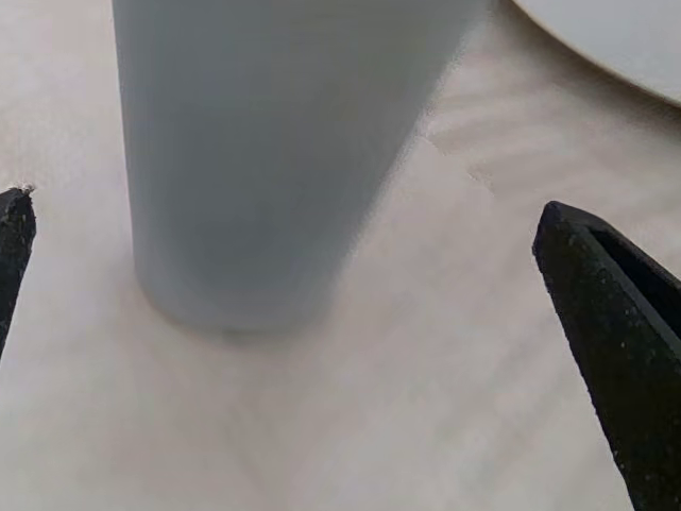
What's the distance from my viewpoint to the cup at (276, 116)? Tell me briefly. The cup at (276, 116) sits 12.5 cm from the camera.
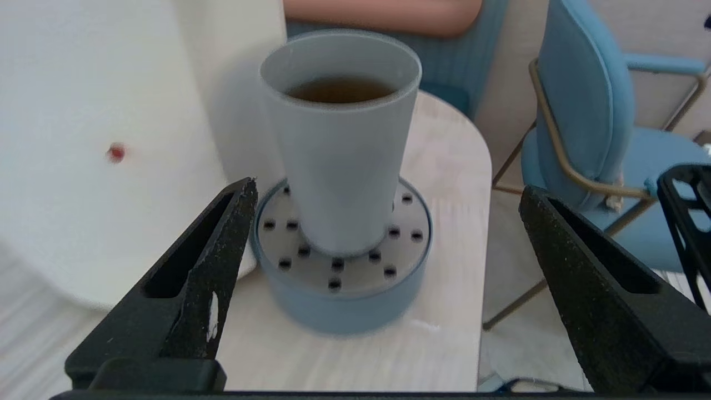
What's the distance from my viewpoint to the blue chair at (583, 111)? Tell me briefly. The blue chair at (583, 111) sits 62.0 cm from the camera.
